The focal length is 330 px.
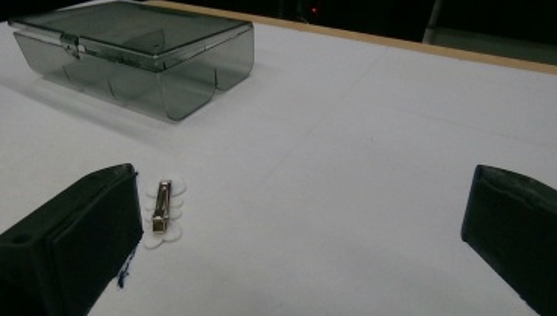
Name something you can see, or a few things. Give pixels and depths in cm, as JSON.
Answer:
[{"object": "box", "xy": [138, 53], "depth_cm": 23.0}, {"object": "clip", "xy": [162, 212], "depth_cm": 17.5}]

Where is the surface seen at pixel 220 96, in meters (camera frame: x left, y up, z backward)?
(0.051, 0.054, -0.288)

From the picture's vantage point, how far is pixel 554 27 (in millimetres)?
1266

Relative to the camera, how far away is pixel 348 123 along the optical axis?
258mm

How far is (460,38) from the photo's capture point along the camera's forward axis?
145.5cm

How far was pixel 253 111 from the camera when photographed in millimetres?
270

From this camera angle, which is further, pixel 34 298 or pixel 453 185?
pixel 453 185

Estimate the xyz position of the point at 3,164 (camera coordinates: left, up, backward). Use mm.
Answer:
(182, -4, -213)

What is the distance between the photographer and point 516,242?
0.238 ft

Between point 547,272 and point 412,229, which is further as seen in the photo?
point 412,229

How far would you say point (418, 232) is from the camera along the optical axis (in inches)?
6.76

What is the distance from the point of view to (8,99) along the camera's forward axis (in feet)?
0.935

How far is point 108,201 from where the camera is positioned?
0.070m

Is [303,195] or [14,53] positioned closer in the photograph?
[303,195]

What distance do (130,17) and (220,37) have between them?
11.0cm

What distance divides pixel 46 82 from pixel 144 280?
0.872ft

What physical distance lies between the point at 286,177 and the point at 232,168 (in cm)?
3.6

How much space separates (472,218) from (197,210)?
136mm
